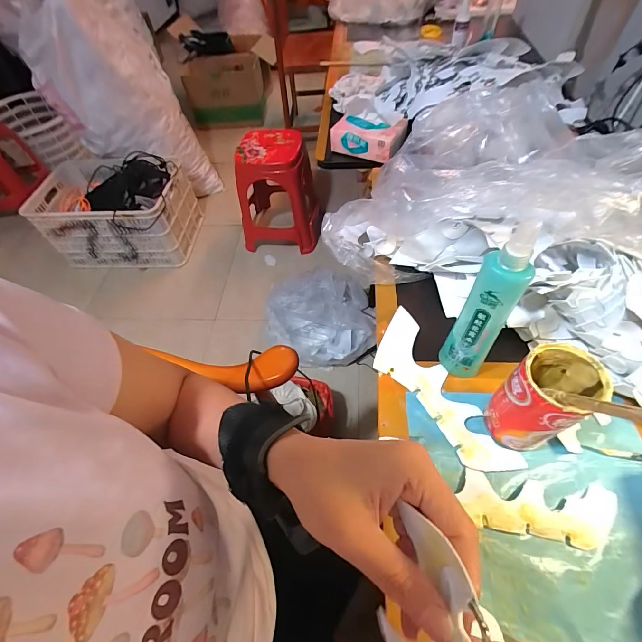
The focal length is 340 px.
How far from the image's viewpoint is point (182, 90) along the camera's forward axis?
1861 mm

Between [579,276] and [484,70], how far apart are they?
1.623 ft

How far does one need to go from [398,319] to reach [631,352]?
249mm

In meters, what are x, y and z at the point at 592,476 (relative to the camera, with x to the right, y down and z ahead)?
(0.278, 0.159, 0.349)

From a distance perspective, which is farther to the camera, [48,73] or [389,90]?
[48,73]

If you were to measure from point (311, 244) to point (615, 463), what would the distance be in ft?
4.787

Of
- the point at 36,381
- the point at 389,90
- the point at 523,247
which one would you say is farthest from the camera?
the point at 389,90

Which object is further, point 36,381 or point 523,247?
point 523,247

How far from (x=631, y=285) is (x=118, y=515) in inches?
19.36

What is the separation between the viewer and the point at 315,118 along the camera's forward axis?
7.176ft

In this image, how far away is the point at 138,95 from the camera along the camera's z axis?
130.6 centimetres

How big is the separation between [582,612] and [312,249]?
61.28 inches

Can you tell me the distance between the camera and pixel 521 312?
1.447 feet

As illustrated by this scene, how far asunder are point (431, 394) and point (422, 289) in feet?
0.573

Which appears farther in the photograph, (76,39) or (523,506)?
(76,39)

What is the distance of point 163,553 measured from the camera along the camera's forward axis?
0.691ft

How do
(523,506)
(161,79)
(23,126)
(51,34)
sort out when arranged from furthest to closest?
(23,126) → (161,79) → (51,34) → (523,506)

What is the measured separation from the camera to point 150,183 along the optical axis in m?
1.307

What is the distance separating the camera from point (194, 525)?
23.7 cm

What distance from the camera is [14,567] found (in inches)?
6.26

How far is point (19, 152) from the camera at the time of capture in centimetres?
150.1

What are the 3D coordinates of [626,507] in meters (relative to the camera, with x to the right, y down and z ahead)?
(0.297, 0.181, 0.331)

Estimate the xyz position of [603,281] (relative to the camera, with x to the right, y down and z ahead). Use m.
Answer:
(0.303, -0.043, 0.367)
